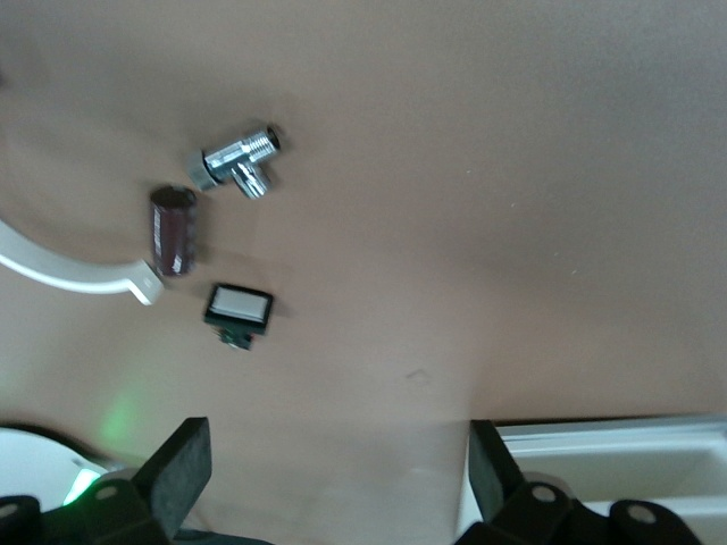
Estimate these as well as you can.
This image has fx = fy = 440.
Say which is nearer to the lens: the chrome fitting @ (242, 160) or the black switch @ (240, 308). Pretty sure it's the chrome fitting.
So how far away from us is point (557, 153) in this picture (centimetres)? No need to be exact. I'd estimate 28 centimetres.
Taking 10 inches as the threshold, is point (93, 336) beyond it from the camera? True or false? True
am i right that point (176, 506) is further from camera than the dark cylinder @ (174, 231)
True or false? False
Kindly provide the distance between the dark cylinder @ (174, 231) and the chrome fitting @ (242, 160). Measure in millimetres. I get 72 millimetres.
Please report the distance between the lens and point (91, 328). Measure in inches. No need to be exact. I'd estimate 15 inches.
